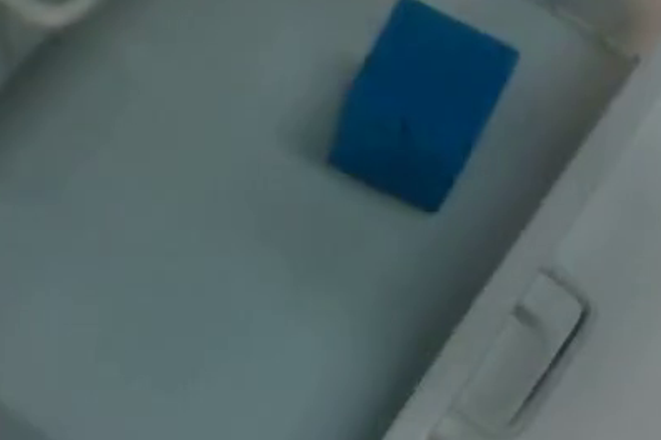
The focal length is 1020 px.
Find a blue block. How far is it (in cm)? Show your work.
Location: (430, 84)
Edge pixels: (377, 187), (461, 23)
Size in the image = sqrt((461 - 377)^2 + (187 - 23)^2) = 184 px
Physical size ≈ 7.1 cm
Distance from the camera = focal length * physical size / size in the image = 1020 * 7.1 / 184 = 39.4 cm
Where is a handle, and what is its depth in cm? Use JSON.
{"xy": [508, 384], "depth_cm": 39.3}
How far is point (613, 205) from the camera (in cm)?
42.3
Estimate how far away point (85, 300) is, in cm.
41.0
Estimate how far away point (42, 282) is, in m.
0.409
